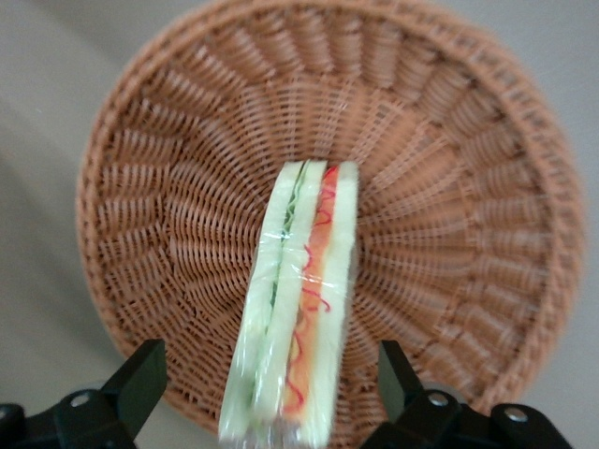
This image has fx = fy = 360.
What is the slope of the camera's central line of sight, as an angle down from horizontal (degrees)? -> 72 deg
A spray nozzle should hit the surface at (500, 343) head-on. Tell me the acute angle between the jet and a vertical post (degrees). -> 61 deg
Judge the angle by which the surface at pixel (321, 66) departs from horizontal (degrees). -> 52 deg
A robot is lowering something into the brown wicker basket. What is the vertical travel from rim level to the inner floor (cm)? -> 4.2cm
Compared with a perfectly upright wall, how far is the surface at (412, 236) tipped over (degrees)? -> 87 deg
